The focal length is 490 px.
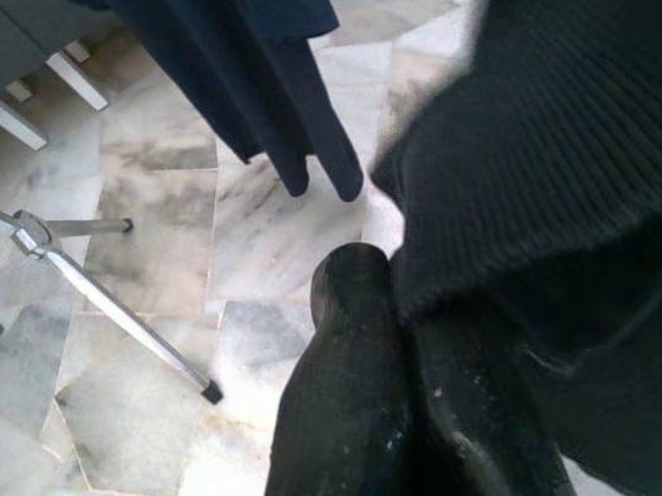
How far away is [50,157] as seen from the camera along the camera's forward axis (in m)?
1.197

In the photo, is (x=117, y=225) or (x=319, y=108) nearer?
(x=319, y=108)

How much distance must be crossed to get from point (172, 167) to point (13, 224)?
0.418 m

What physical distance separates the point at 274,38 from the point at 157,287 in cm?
62.2

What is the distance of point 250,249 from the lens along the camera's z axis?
2.938ft

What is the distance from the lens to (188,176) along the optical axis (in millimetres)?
1023

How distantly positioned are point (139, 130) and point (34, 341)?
0.506 meters

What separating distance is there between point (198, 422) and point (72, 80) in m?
0.843

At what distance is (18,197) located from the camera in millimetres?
1164

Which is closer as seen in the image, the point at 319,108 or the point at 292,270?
the point at 319,108

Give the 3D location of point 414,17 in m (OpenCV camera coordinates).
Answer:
(0.181, -0.500, 1.044)

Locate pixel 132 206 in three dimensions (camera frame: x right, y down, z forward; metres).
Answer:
(-0.417, -0.088, 1.036)

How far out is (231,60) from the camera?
1.789ft

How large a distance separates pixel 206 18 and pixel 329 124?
0.592ft

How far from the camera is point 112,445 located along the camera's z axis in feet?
2.669

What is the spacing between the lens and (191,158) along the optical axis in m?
1.047

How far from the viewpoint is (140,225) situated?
3.293ft

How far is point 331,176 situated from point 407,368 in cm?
64.8

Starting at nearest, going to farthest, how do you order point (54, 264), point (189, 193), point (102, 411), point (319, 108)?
1. point (319, 108)
2. point (54, 264)
3. point (102, 411)
4. point (189, 193)

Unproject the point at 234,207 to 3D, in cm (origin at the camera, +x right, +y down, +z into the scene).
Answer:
(-18.6, -7.8, 95.0)

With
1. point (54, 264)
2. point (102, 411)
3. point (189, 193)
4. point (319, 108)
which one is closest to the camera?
point (319, 108)

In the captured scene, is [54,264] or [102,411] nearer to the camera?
[54,264]

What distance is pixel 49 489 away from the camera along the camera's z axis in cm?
81.5
